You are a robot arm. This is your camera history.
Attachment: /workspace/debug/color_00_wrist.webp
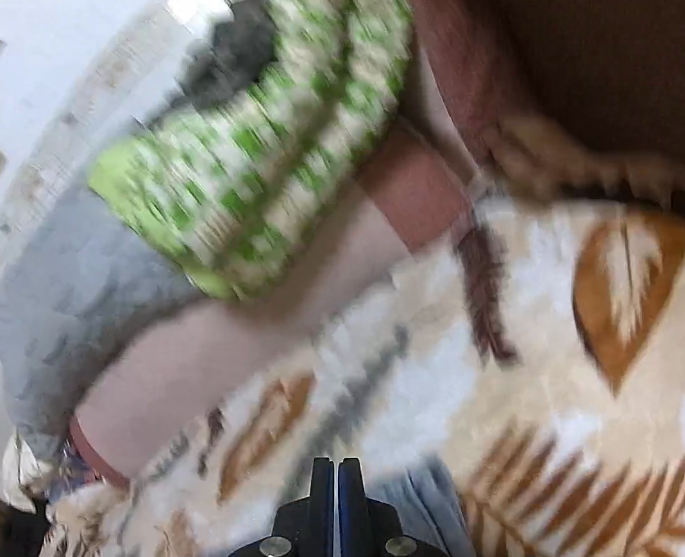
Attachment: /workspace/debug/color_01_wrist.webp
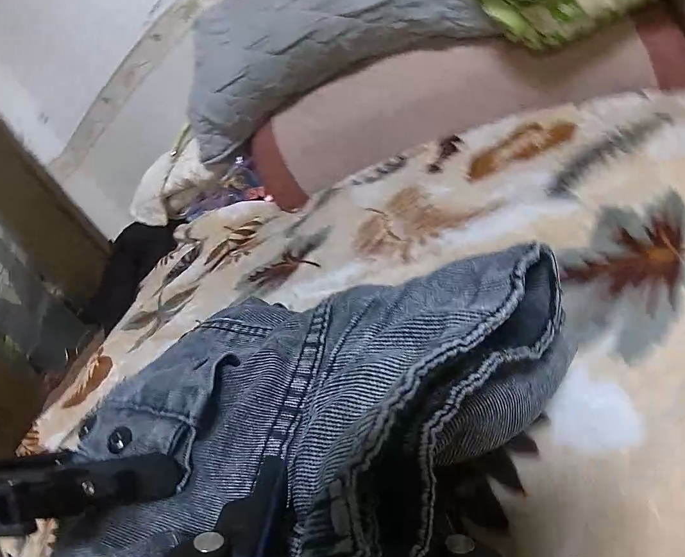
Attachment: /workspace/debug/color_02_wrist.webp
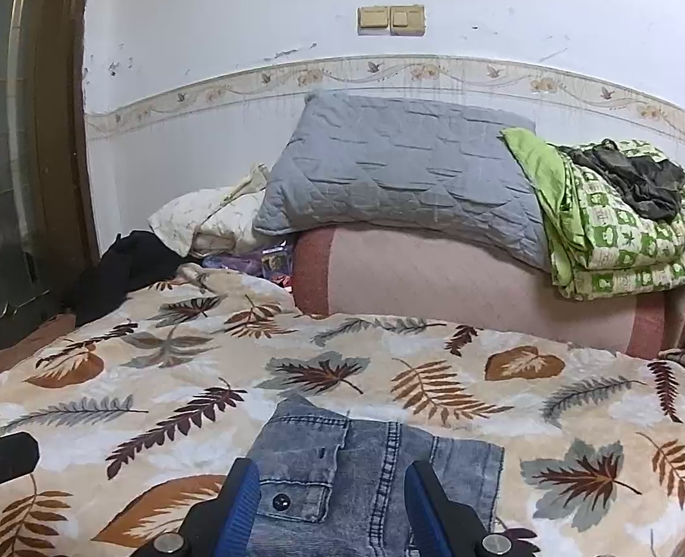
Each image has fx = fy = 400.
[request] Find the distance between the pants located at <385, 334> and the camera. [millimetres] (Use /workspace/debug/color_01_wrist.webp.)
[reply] 140
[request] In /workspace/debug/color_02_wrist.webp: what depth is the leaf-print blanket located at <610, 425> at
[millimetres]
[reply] 415
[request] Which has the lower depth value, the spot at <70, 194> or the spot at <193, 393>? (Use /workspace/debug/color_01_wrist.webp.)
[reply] spot at <193, 393>
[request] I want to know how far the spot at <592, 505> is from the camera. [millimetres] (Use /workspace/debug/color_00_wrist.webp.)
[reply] 150
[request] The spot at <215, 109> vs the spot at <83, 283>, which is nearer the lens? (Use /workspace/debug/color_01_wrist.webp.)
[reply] spot at <215, 109>
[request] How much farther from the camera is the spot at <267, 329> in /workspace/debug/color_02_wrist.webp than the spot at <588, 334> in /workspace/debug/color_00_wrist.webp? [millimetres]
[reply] 483
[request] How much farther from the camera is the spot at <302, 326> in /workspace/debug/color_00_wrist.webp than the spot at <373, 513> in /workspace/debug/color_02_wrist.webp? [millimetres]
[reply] 224
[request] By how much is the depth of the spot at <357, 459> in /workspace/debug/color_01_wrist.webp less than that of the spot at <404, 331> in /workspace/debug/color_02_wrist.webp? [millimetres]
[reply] 608
